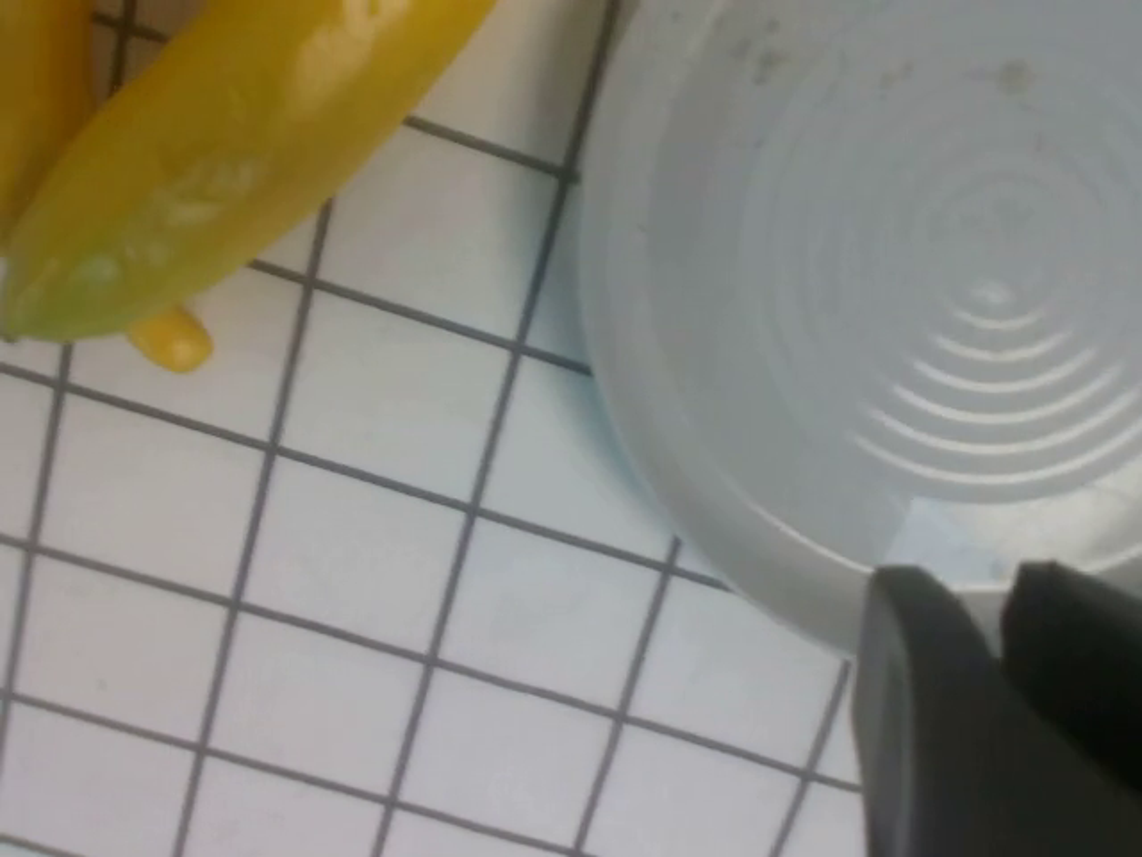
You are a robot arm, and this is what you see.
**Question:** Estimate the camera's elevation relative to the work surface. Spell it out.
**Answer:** twenty-four centimetres

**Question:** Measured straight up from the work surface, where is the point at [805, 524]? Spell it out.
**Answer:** zero centimetres

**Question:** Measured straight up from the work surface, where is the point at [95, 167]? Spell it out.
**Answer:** five centimetres

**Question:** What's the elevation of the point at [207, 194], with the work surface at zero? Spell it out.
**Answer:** four centimetres

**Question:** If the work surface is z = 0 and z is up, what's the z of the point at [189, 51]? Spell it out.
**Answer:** four centimetres

